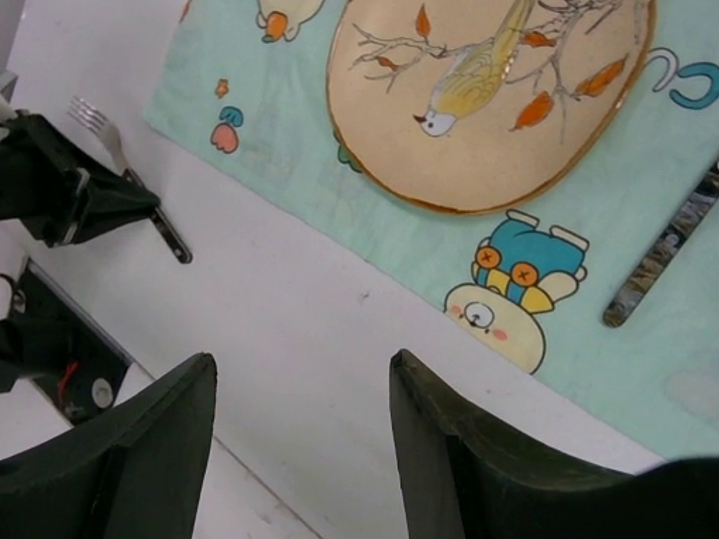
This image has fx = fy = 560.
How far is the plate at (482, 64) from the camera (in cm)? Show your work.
True span ~ 19.5 cm
Edge pixels: (327, 79), (635, 79)
Apparent span = 635 - 327 = 308 px
Depth = focal length * true span / apparent span = 560 * 19.5 / 308 = 35.5 cm
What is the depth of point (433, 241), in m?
0.380
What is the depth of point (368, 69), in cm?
39.3
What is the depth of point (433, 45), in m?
0.370
